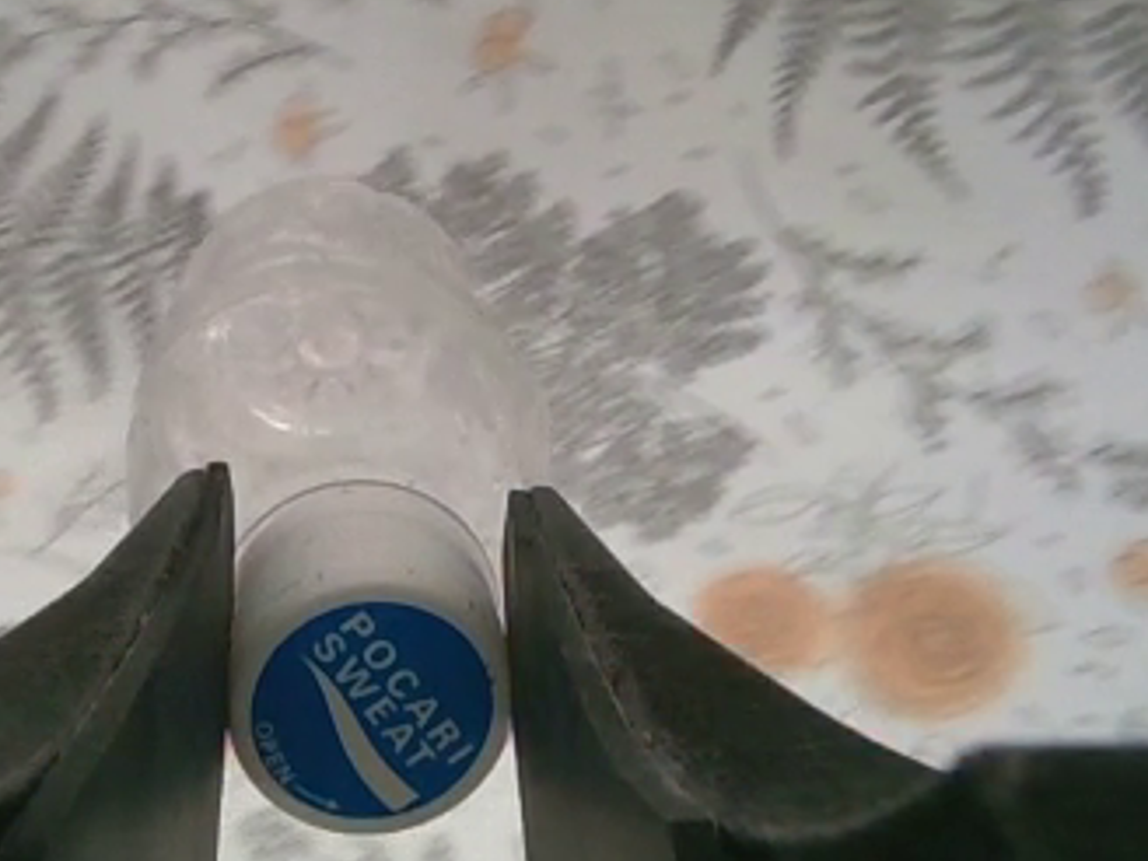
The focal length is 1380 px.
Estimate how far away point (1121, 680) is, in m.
0.326
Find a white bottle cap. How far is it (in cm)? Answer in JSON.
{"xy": [365, 642], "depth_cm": 10.0}
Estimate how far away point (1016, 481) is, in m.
0.333
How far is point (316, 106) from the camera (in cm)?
38.7
